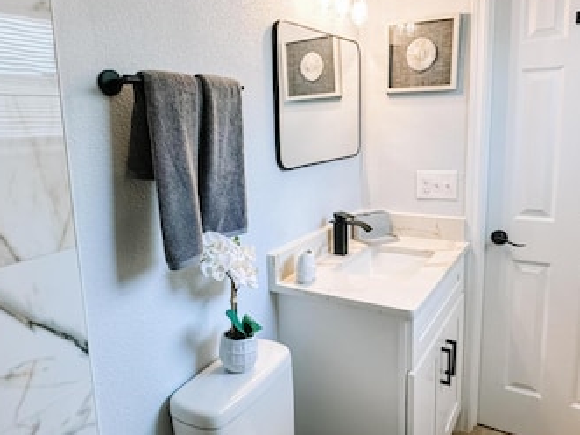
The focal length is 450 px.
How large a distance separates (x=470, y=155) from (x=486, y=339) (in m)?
0.85

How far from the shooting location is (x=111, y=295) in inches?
39.4

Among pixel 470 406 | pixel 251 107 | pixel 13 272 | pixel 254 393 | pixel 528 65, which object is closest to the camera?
pixel 13 272

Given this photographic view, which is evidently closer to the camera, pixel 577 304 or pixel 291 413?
pixel 291 413

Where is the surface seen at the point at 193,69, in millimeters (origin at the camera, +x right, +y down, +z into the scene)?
(-263, -400, 1177)

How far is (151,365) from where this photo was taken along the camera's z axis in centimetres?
112

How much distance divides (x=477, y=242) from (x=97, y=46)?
1.70m

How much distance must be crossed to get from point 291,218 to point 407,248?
24.0 inches

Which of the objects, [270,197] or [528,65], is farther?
[528,65]

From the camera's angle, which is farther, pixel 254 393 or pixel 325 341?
pixel 325 341

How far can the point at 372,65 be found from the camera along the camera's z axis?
209 centimetres

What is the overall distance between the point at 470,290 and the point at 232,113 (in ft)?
4.70

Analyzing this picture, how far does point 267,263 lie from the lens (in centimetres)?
156

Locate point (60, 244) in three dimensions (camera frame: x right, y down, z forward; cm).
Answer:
(-45, 5, 85)

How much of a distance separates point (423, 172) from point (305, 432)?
1186 millimetres

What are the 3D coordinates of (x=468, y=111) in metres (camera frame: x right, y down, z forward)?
(0.74, -0.45, 1.93)

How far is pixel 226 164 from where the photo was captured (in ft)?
3.86

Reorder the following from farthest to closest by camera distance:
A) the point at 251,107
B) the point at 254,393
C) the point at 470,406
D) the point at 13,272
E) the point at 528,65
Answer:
the point at 470,406 → the point at 528,65 → the point at 251,107 → the point at 254,393 → the point at 13,272

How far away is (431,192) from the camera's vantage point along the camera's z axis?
207cm

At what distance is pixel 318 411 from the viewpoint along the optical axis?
163 cm

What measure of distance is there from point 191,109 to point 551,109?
59.4 inches

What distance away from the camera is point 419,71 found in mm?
1975

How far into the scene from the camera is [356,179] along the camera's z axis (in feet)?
7.03
